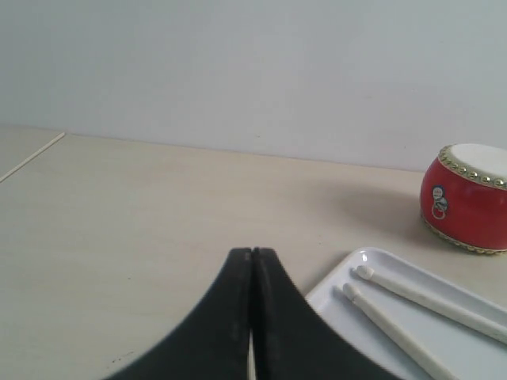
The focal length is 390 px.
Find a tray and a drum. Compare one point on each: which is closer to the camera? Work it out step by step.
Tray: at (475, 360), depth ≈ 34.6 cm
Drum: at (467, 198), depth ≈ 46.1 cm
Comparison: 34.6 < 46.1
Closer: tray
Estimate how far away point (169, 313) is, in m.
0.367
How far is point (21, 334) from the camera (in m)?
0.335
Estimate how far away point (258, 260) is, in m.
0.105
